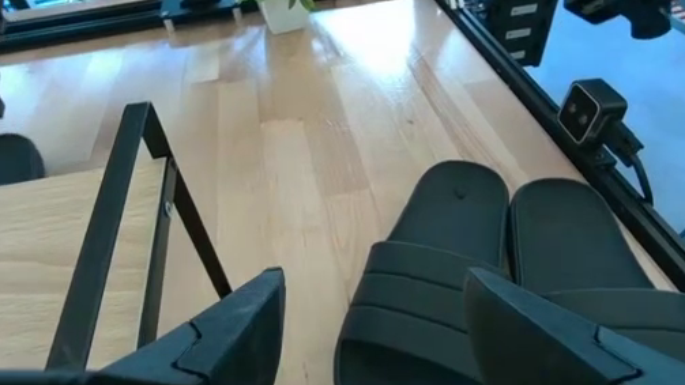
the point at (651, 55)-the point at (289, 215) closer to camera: the point at (289, 215)
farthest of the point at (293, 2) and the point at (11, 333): the point at (293, 2)
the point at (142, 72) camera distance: 606 mm
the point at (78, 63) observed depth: 644 mm
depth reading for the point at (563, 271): 302 mm
